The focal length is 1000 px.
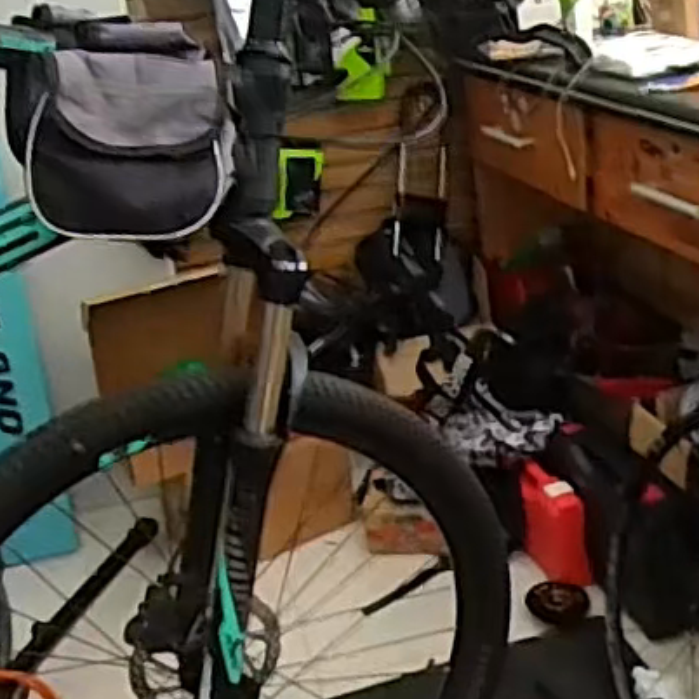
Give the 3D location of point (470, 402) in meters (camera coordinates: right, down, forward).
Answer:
(0.259, 0.113, 2.153)

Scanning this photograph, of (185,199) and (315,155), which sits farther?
(315,155)

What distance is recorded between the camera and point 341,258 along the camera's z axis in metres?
2.35

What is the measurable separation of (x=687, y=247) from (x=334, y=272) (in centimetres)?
104.1

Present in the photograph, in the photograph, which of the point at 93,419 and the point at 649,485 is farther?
the point at 649,485

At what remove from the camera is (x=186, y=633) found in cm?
104.8

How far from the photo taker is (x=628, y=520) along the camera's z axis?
5.305ft

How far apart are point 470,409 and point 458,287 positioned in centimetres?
31.4

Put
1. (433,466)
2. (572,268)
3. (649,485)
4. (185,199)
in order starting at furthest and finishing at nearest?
(572,268) > (649,485) > (433,466) > (185,199)

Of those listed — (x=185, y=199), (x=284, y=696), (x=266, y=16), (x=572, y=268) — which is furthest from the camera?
(x=572, y=268)

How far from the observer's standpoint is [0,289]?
2.11 meters

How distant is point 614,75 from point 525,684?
0.97 metres

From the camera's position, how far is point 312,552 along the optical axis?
6.761 feet

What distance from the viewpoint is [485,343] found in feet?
7.06

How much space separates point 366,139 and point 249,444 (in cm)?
150.1

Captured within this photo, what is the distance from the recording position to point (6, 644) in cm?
169.9

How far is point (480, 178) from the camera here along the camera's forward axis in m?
2.36

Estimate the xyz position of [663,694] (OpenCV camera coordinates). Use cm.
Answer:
(46.8, 51.3, 151.8)

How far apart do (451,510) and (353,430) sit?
16.5cm

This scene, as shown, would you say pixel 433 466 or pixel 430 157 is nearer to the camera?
pixel 433 466

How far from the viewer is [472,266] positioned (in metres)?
2.31

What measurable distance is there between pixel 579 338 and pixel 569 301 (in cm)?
22.6

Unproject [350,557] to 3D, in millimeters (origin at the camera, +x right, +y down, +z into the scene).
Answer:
(2, 426, 2087)
